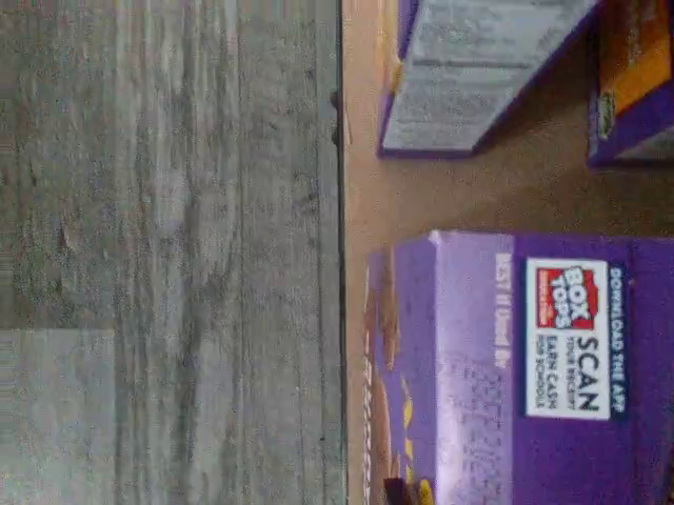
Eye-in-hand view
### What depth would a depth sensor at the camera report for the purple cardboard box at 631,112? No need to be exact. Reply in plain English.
11 inches.

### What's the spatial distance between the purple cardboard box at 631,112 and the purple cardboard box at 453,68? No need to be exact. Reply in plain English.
My estimate is 5 inches.

